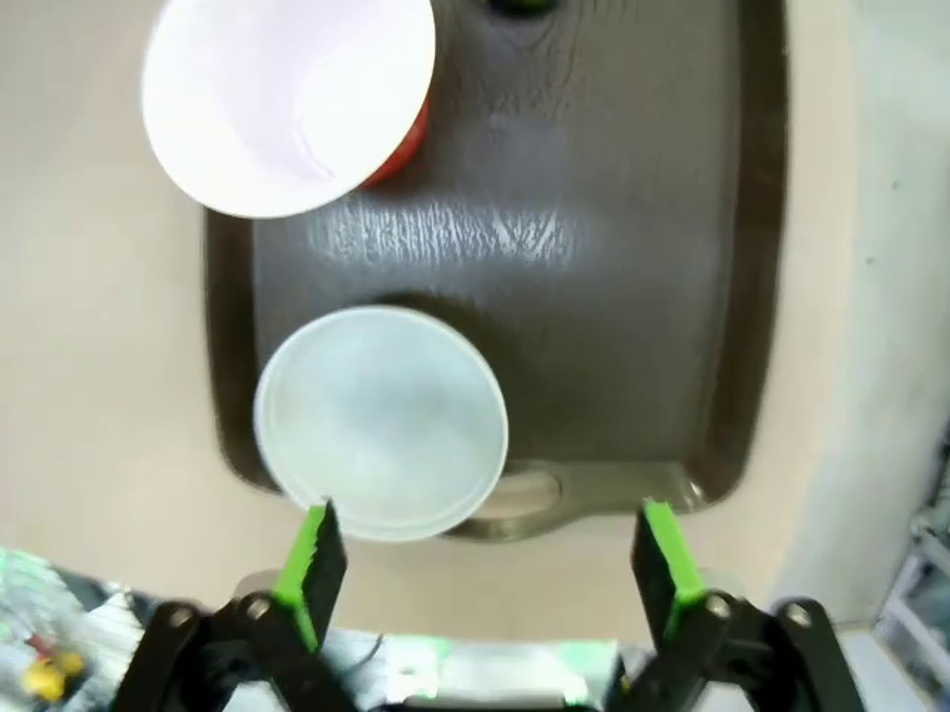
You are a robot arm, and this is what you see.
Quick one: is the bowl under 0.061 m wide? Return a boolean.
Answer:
False
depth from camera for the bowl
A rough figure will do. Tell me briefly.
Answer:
Roughly 0.27 m from the viewpoint.
